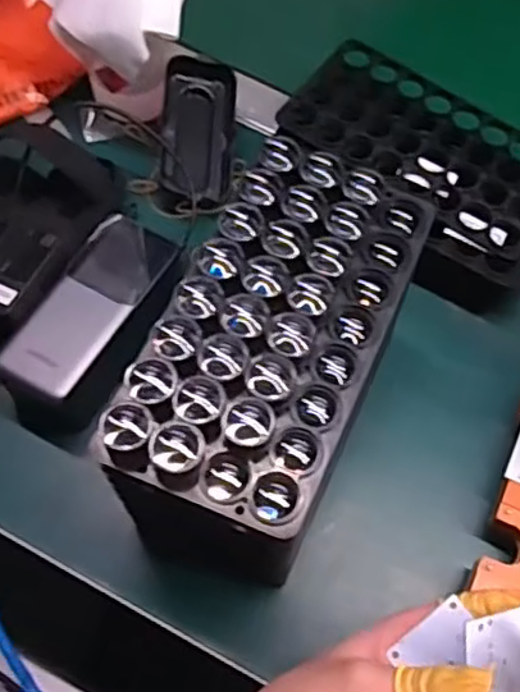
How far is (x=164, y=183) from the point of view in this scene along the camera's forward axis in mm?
552

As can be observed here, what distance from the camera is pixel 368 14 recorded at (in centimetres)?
69.7

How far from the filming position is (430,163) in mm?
518

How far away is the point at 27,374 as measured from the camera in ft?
1.477

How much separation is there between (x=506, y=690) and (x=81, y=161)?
1.348 feet

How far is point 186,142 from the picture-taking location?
569 millimetres

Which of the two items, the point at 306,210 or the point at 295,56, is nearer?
the point at 306,210

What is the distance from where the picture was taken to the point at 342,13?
693 millimetres

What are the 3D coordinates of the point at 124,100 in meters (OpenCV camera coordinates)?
(-0.095, -0.174, 0.562)

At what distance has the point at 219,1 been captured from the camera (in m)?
0.671

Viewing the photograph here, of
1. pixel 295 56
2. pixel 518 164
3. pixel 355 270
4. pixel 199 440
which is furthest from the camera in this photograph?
pixel 295 56

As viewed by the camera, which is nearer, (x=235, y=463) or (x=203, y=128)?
(x=235, y=463)

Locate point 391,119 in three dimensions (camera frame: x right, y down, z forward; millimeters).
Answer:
(93, -159, 536)

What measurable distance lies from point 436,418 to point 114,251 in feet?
0.857

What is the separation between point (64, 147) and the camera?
516 millimetres

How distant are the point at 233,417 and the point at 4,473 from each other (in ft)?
0.722

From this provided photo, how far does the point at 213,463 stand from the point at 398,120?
0.313 meters

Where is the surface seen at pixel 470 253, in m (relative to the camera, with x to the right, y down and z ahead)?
(0.141, -0.061, 0.494)

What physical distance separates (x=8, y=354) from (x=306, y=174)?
206 millimetres

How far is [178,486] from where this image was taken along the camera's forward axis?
34.1 centimetres

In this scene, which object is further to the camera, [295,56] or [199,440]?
[295,56]

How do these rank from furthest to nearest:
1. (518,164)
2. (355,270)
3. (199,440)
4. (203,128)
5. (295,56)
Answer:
(295,56), (203,128), (518,164), (355,270), (199,440)

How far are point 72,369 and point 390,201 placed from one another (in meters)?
0.208
